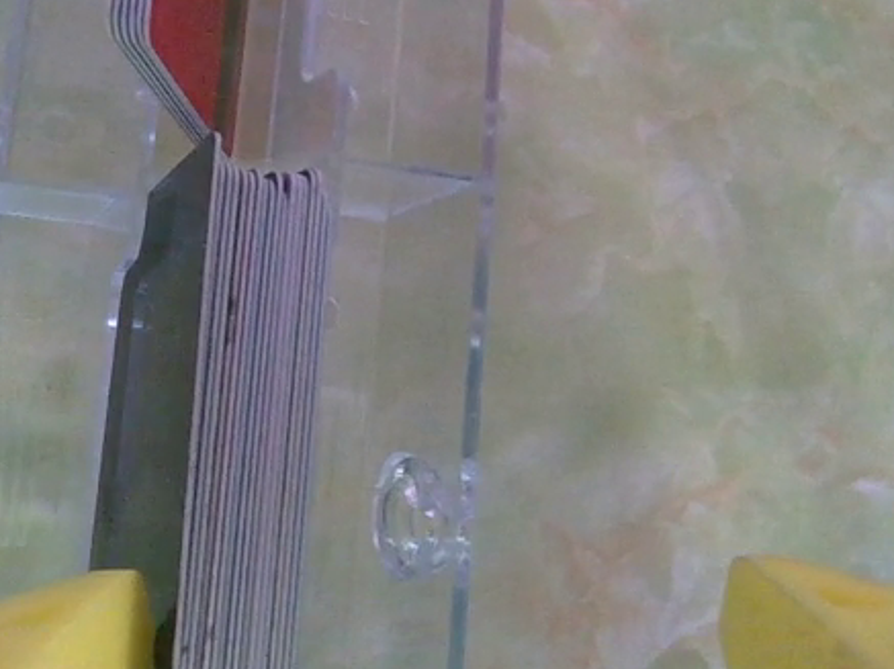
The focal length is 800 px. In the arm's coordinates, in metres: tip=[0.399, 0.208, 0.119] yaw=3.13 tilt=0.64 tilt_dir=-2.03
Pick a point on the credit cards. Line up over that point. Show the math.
Credit cards: pixel (244, 473)
Going straight down, the gripper lands at: (302, 497)
Error right in the image ≈ -0.022 m
Error up in the image ≈ 0.015 m
Image right, in the arm's axes = (cos(yaw), sin(yaw)) = (cos(3.13), sin(3.13)) = (-1.000, 0.012)
Image up, in the arm's axes = (-sin(yaw), cos(yaw)) = (-0.012, -1.000)
Move = error right × image right + error up × image up = -0.022 × (-1.000, 0.012) + 0.015 × (-0.012, -1.000) = (0.022, -0.015) m
Target = tip + move = (0.399, 0.208) + (0.022, -0.015) = (0.421, 0.193) m
Distance to move = √(0.022² + (-0.015)²) = 0.027 m
Lined up already (within 0.02 m)? 0.027 ≥ 0.02, so no
